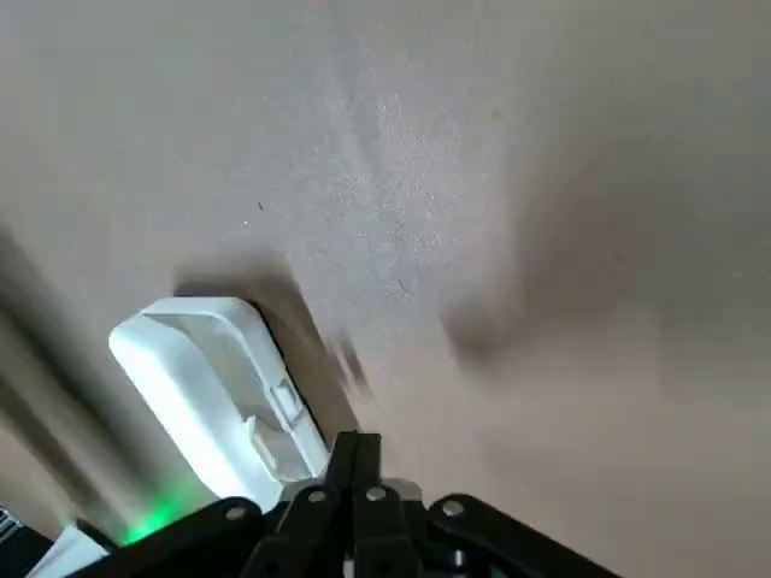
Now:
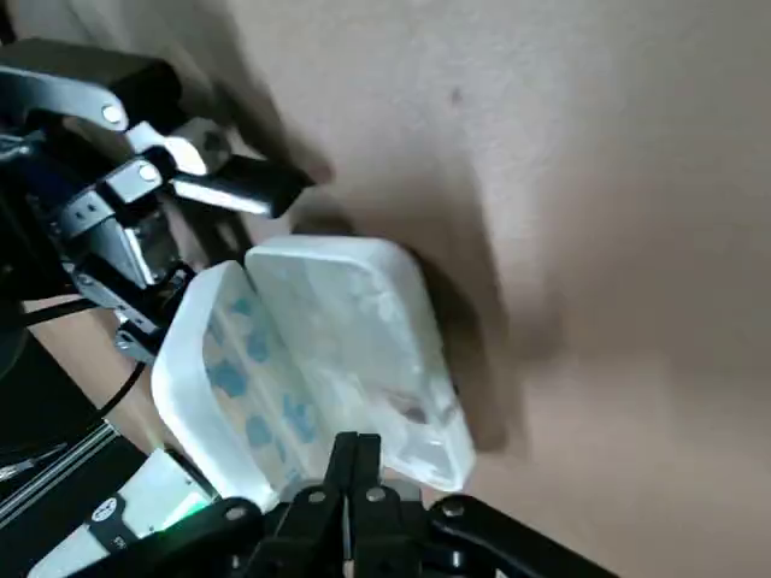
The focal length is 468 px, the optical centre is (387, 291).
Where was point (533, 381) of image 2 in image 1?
[347, 389]
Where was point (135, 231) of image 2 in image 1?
moved
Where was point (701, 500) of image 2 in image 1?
[459, 457]
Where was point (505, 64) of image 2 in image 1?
[279, 191]
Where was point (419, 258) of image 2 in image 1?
[256, 305]
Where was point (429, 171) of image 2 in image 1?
[254, 251]
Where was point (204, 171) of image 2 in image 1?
moved
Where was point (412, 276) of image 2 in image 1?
[254, 321]
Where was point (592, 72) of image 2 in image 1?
[321, 197]
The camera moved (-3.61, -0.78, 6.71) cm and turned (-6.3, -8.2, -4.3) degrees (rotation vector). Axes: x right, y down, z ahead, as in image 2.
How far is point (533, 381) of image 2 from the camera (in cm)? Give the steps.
Match in image 1: (347, 389)
Lens distortion: small
Corrected for the turn = (347, 389) rotated by (6.3, 8.2, 4.3) degrees = (409, 335)
Shift in x = 409 - 533 = -124 px
Pixels from centre = 409 - 387 = 22 px
Depth = (focal length * move right - pixels from centre * move ahead) / shift = (468 * (-3.61) - 22 * 6.71) / (-124) = (-1689.48 - 147.62) / (-124) = -1837.1 / (-124) = 14.8 cm
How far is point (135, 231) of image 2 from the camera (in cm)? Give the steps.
Match in image 1: it moved, so can't triangulate
Depth by eye: about 17.6 cm
